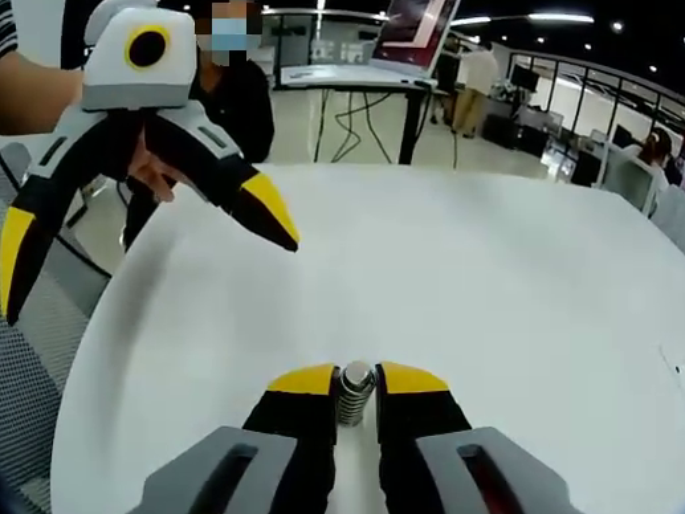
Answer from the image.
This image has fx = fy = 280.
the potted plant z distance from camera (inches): no potted plant in view
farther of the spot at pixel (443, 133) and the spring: spot at pixel (443, 133)
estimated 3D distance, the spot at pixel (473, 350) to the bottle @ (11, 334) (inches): not found
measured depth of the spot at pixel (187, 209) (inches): 12
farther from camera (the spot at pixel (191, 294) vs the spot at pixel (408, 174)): spot at pixel (408, 174)
